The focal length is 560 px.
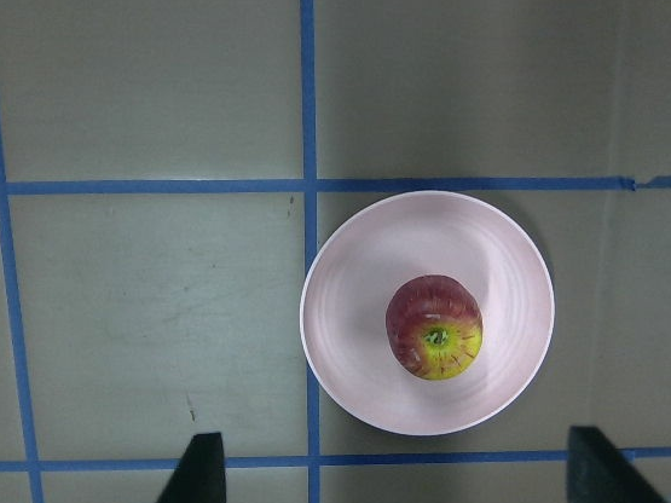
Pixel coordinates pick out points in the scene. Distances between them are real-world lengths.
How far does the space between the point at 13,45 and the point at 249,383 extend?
12.62 inches

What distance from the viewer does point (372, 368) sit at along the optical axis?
0.47m

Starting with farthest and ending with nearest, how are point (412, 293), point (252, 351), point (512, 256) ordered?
point (252, 351) > point (512, 256) > point (412, 293)

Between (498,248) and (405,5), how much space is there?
0.20 m

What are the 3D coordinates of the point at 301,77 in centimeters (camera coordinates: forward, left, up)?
(42.6, 2.6, 13.3)

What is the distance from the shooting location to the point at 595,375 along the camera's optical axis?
18.79 inches

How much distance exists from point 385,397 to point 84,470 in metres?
0.27

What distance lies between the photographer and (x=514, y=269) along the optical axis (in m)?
0.45

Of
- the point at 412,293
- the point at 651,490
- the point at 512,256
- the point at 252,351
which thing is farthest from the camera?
the point at 252,351

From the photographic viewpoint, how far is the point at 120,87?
42.7 cm

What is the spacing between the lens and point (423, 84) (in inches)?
16.80

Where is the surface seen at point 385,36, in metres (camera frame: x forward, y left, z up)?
(0.419, -0.038, 0.163)

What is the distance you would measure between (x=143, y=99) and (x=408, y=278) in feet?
0.82

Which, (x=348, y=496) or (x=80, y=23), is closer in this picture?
(x=80, y=23)

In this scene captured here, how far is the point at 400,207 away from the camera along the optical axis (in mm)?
430

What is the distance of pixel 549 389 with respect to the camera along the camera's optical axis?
0.48 metres

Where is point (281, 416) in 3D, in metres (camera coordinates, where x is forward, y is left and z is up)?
(0.485, 0.047, -0.142)

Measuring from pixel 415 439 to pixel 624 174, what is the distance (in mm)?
282

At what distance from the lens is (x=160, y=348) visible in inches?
18.56

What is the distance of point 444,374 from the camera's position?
1.318ft

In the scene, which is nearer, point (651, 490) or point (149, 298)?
point (651, 490)

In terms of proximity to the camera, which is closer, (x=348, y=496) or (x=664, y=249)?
(x=664, y=249)

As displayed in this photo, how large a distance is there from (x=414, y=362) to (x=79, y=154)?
30.1 centimetres
